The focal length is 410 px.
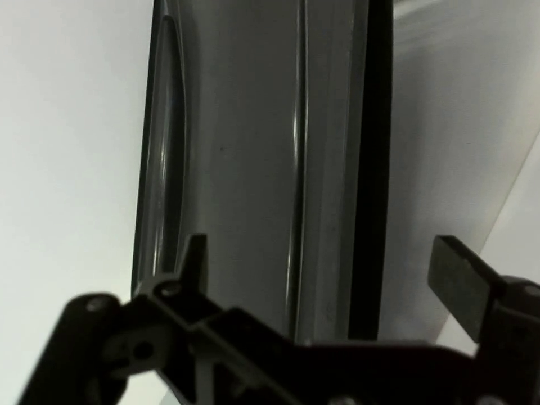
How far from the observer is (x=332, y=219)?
0.236 meters

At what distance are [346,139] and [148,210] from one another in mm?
438

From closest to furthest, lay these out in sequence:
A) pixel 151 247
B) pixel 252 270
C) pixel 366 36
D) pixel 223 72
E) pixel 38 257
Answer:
pixel 366 36
pixel 252 270
pixel 223 72
pixel 151 247
pixel 38 257

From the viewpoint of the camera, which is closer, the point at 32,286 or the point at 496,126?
the point at 496,126

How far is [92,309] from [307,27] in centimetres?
27.2

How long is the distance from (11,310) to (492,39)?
0.793 meters

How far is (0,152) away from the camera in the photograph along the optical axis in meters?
0.633

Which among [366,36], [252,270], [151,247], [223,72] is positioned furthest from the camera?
[151,247]

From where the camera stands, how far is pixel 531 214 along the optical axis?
13.40 inches

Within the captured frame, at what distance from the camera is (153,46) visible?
0.596 meters

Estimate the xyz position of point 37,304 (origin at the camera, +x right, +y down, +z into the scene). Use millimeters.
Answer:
(-403, 177, 688)

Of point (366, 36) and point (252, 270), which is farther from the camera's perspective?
point (252, 270)

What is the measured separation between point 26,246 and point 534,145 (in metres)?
0.708

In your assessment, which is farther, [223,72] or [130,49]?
[130,49]

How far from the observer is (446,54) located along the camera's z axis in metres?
0.505

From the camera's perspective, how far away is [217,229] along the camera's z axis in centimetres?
46.4

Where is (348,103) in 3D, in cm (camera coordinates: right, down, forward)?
(4.0, -5.1, 21.6)

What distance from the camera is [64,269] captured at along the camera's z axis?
703 millimetres

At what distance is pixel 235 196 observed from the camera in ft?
1.390

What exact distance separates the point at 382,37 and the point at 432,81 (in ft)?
1.019

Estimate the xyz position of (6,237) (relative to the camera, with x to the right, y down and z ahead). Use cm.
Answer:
(-43.4, 5.7, 65.0)

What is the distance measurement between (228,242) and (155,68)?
12.09 inches

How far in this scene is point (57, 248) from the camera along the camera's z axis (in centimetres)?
69.2
